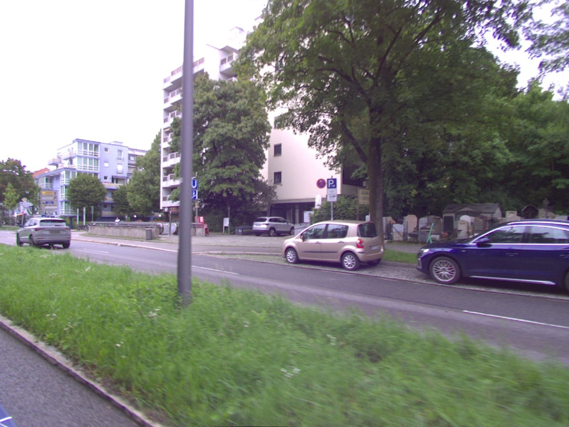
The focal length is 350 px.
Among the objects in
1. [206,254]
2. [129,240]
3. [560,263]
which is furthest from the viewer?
[129,240]

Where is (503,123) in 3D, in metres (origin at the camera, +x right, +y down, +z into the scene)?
(8.97, -3.60, 15.34)

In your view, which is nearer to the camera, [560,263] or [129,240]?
[560,263]

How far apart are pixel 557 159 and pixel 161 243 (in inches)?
1049

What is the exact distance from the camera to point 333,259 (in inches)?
480

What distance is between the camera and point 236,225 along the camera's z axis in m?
31.1

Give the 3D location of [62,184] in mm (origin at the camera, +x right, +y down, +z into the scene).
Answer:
(-41025, -5218, 62376)

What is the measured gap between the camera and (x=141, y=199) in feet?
173

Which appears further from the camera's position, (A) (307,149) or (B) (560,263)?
(A) (307,149)

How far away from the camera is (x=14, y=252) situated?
9.68 metres

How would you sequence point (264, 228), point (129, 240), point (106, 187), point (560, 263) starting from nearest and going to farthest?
1. point (560, 263)
2. point (129, 240)
3. point (264, 228)
4. point (106, 187)

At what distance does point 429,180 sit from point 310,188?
10452 mm

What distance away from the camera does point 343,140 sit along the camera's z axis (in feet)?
57.2

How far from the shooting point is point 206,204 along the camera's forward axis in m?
35.6

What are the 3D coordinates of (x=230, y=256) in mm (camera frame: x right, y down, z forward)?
(-2242, 1746, 14659)

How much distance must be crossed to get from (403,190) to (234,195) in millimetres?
14894

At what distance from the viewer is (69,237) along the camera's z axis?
16960 mm

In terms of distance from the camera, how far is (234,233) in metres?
30.2

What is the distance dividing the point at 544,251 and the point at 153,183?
179ft

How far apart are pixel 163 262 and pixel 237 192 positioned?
711 inches

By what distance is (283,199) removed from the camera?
35626mm

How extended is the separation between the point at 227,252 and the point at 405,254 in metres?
7.52

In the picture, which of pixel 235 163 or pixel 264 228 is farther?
pixel 235 163
